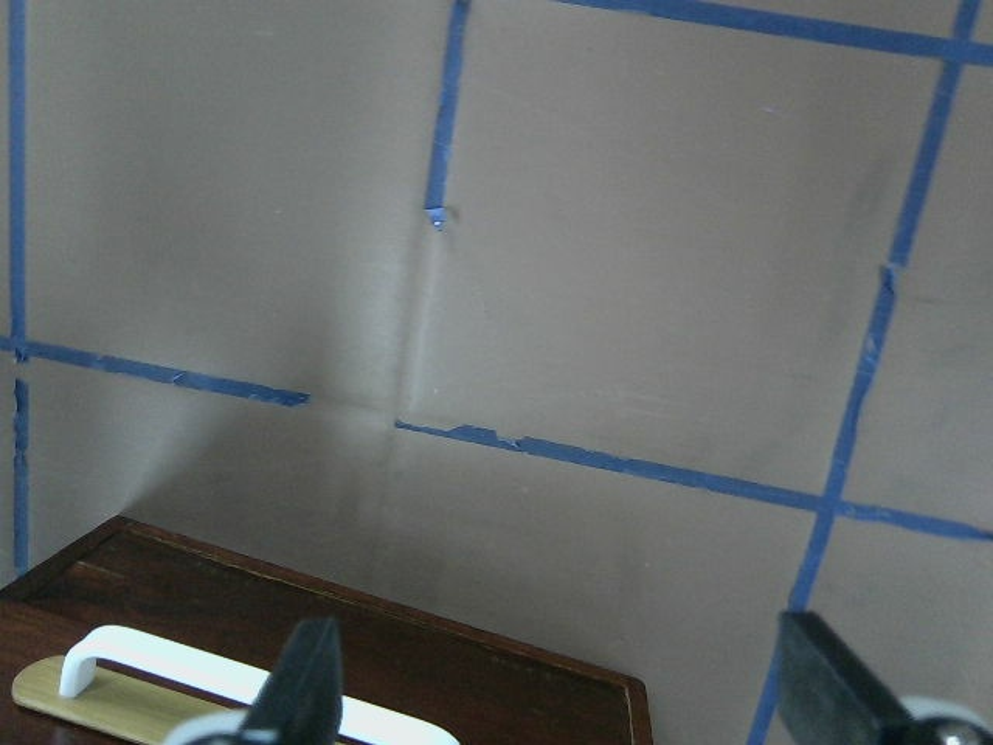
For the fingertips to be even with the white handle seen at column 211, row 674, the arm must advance 0.116 m.
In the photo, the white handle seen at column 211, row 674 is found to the left of the gripper.
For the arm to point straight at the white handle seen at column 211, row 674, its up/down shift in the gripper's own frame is 0.071 m down.
